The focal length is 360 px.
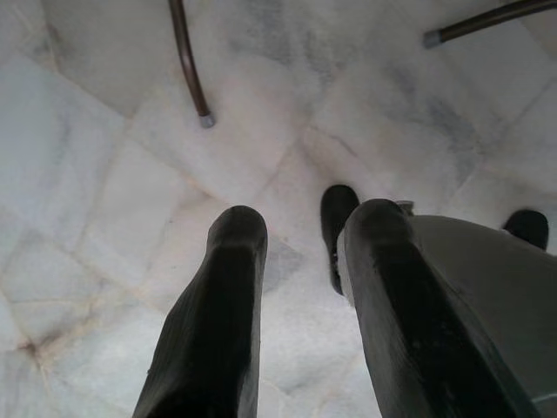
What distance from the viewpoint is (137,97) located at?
1.947 feet

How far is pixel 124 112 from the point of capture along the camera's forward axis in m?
0.598

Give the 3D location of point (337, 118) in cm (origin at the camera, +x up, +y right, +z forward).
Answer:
(14.6, 9.2, 57.7)

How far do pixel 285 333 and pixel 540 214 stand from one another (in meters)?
0.458

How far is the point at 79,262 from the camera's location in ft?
2.068

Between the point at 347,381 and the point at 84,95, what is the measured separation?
2.179 feet

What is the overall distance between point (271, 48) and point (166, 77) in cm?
17.8

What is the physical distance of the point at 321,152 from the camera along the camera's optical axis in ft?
1.914

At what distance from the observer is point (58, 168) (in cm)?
61.8

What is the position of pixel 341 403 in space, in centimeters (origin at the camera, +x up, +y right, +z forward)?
(-33.8, 10.6, 61.5)

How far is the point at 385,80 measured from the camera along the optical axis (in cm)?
56.8

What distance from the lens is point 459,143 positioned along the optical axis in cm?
57.0

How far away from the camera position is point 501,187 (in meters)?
0.571

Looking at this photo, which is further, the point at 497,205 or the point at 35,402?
the point at 35,402

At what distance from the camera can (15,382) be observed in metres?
0.659

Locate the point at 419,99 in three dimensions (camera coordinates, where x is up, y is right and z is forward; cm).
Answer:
(17.5, 22.3, 56.7)

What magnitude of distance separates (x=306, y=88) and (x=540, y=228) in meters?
0.434

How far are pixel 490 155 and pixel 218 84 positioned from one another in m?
0.454

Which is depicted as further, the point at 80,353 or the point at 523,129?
the point at 80,353

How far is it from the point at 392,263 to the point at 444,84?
585mm
